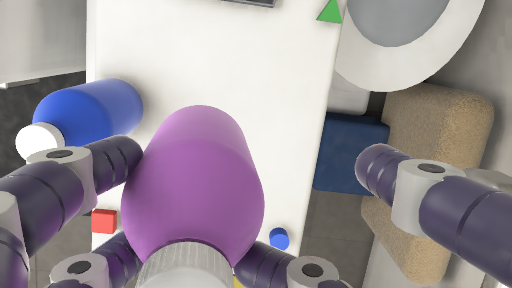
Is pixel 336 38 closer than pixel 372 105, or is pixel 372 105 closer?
pixel 336 38

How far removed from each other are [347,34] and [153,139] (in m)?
0.768

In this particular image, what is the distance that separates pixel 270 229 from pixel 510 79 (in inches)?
30.24

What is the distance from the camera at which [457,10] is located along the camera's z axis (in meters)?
0.879

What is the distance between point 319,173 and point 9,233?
1249 mm

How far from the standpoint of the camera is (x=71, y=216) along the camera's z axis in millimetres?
144

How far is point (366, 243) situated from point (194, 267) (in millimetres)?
1650

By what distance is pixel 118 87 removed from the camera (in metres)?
0.525

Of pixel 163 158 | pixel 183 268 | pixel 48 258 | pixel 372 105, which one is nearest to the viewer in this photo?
pixel 183 268

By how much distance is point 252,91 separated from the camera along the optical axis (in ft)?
1.955

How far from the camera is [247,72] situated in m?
0.587

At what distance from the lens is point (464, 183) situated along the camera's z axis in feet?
0.429

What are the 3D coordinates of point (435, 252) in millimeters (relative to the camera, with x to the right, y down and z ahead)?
(516, 312, 1015)

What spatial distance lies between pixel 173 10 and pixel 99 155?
1.472 ft

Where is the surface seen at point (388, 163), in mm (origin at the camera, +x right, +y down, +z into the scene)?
(62, 9, 164)

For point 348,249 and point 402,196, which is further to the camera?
point 348,249

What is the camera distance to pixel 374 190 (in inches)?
6.67

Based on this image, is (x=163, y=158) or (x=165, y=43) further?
(x=165, y=43)

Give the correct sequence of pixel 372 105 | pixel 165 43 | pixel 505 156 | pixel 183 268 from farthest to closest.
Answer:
1. pixel 372 105
2. pixel 505 156
3. pixel 165 43
4. pixel 183 268

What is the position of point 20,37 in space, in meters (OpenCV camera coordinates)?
(-0.469, -0.212, 0.703)

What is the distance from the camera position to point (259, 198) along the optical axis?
18.9 centimetres

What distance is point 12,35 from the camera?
2.223 feet

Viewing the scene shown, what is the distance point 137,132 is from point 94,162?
0.463m
